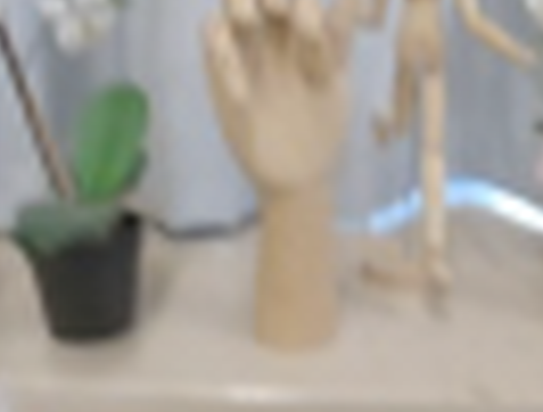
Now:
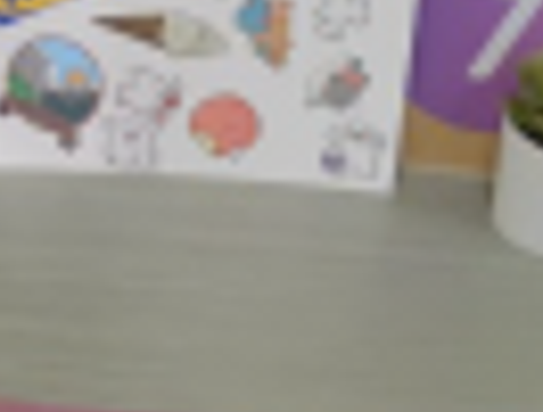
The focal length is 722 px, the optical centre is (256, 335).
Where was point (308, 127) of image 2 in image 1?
out of view
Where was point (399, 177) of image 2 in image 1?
out of view
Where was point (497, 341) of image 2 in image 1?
out of view
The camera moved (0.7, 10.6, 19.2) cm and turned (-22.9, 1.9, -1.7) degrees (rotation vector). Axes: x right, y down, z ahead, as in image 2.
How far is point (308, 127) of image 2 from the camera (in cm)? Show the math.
Same point in image 1: out of view, so can't triangulate
Estimated depth ~ 33.9 cm
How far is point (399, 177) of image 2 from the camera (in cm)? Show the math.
Same point in image 1: out of view, so can't triangulate
Estimated depth ~ 36.7 cm
